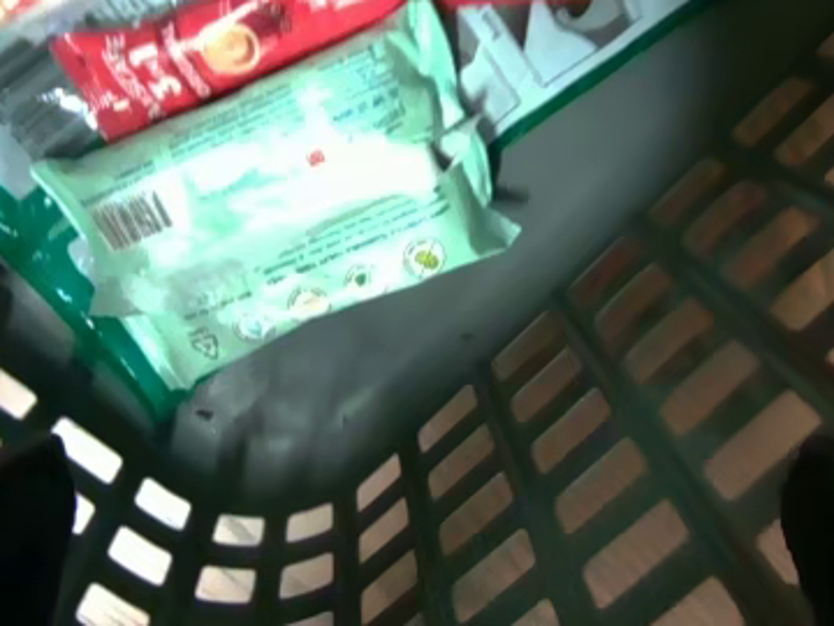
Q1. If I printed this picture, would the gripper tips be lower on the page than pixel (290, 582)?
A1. No.

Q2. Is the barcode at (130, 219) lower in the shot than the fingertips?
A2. No.

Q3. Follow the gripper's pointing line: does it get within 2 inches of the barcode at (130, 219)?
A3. no

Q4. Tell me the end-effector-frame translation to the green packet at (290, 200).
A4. You'd move 1.5 inches left, 0.9 inches down and 5.1 inches forward.

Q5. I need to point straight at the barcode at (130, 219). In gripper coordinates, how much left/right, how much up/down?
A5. Aligning the claw with the barcode at (130, 219) in the end effector's frame takes 3.4 inches left and 1.1 inches down.

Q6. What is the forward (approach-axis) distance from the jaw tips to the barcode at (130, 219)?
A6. Around 5.1 inches to go.

